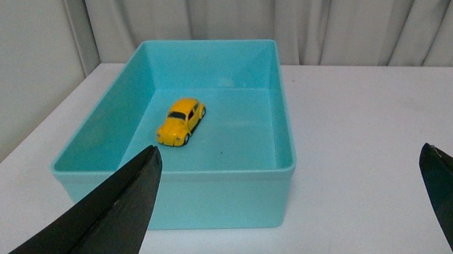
(1) I'm curious how wide the yellow beetle toy at (181, 121) is. I need it in inches.
Solution: 1.7 inches.
(2) Range to the yellow beetle toy at (181, 121), in inches?
Solution: 18.1 inches.
(3) Give an estimate of the overall length of the yellow beetle toy at (181, 121). I need it in inches.
Solution: 3.2 inches.
